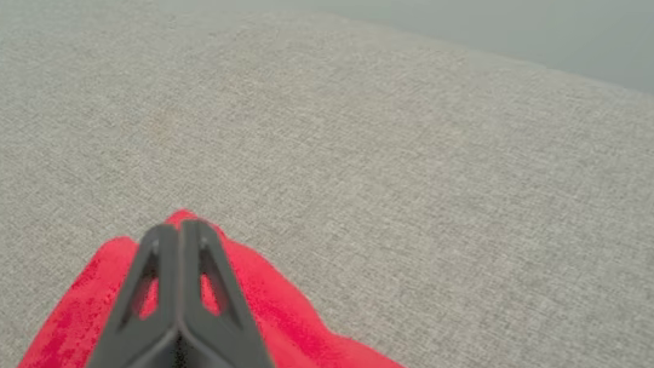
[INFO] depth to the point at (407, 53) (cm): 37.9
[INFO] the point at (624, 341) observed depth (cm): 22.0
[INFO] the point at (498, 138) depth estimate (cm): 30.9
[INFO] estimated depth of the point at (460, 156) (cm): 29.5
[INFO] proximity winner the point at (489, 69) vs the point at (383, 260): point at (383, 260)
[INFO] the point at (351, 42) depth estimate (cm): 38.8
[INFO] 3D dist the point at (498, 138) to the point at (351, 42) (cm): 12.1
